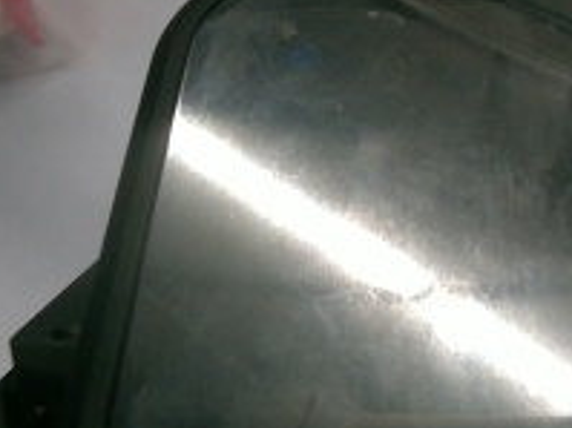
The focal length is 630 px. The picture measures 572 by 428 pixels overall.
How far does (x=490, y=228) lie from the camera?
85mm

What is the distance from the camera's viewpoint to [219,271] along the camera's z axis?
8.7cm

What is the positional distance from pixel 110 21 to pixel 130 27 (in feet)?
0.035

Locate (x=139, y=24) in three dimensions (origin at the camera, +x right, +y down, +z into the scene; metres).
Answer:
(-0.059, -0.078, 0.273)

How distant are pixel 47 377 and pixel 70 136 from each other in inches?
7.06

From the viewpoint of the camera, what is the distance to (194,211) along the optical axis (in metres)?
0.092

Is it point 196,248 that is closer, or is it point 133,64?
point 196,248

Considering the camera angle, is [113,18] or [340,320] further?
[113,18]

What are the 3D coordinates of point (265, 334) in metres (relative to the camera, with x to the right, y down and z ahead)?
(-0.002, 0.015, 0.081)

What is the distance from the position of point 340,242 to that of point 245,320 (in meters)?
0.016

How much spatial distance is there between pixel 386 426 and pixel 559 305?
2.8 centimetres

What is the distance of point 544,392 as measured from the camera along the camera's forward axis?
0.073 metres

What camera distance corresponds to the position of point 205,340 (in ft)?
0.268

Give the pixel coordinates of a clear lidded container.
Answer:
(504, 262)

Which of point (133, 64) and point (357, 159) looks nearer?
point (357, 159)

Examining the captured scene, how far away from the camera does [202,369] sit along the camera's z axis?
0.262 ft

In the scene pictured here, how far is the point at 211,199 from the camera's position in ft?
0.306

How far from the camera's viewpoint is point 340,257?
3.36 inches
